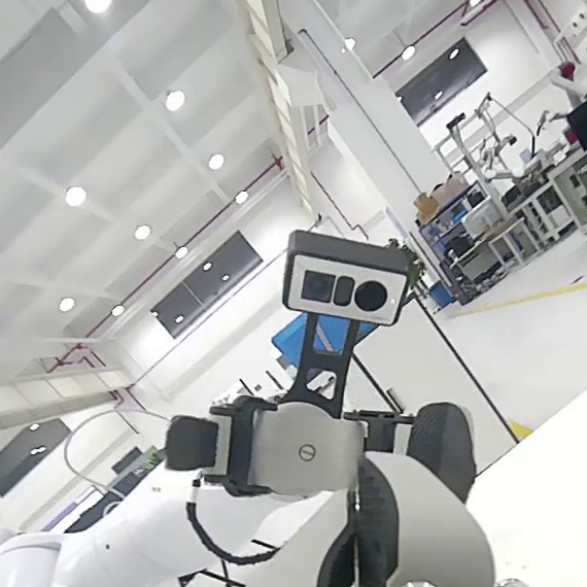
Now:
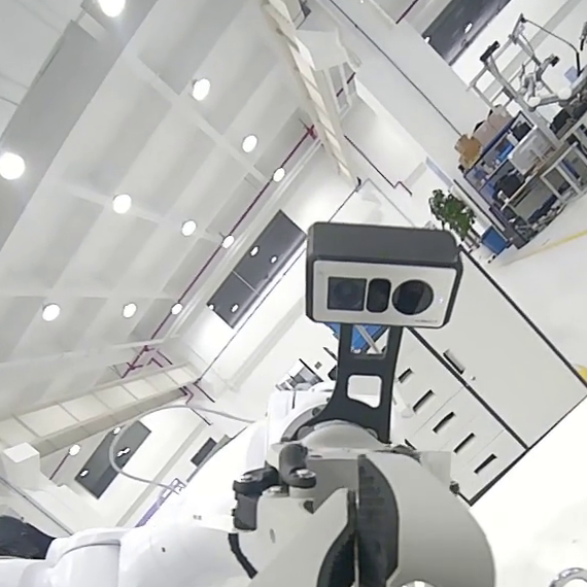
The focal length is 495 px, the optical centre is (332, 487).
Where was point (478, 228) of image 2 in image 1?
[427, 280]
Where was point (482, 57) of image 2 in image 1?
[448, 124]
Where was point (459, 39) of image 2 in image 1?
[429, 104]
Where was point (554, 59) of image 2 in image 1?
[512, 139]
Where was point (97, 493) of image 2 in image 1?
[2, 491]
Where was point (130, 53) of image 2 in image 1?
[108, 51]
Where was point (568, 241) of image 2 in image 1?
[508, 305]
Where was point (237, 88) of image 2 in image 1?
[211, 106]
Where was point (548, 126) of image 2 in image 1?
[500, 198]
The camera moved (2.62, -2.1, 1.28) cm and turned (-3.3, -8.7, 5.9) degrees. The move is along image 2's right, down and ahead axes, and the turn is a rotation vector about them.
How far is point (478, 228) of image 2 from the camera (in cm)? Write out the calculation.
In image 1: (427, 280)
Lens distortion: small
With the camera's turn undone = (427, 280) rotated by (3.3, 8.7, -5.9) degrees = (486, 223)
Disparity in x = 486 - 478 = 8 px, too small to triangulate
Estimated depth: about 547.3 cm
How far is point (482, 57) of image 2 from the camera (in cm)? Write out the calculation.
In image 1: (448, 124)
Lens distortion: too large to triangulate
Estimated depth: about 490.7 cm
